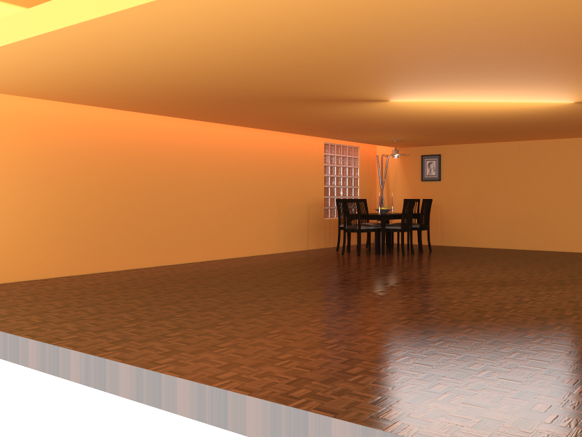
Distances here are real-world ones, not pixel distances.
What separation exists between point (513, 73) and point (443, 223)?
6250mm

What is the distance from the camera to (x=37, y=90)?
525cm

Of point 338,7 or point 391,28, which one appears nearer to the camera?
point 338,7

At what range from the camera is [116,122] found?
6.84 meters

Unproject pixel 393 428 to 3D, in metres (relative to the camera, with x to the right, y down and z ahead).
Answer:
(0.36, 0.73, 2.16)

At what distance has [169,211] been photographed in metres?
7.46

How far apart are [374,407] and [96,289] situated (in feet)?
12.3

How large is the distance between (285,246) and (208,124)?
2.30 meters

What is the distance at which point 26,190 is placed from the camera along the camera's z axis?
605 cm

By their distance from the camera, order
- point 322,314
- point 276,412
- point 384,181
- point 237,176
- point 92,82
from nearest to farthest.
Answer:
point 276,412
point 322,314
point 92,82
point 237,176
point 384,181

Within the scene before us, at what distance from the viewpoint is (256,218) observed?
28.5 ft

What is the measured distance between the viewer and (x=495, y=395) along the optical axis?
8.24 feet

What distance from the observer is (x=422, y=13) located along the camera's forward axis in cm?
301

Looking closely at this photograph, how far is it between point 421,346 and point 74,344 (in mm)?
1898

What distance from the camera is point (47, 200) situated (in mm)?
6225

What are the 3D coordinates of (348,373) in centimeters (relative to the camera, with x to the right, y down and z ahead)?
(26, 71, 284)

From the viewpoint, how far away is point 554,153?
9336 mm

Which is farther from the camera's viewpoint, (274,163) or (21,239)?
(274,163)

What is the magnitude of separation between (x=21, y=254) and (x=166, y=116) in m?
2.35

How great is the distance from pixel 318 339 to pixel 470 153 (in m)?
7.44

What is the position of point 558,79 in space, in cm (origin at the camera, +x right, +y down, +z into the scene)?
(205, -106, 466)

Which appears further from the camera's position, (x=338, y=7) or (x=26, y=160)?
(x=26, y=160)

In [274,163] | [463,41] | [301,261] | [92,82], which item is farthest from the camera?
[274,163]
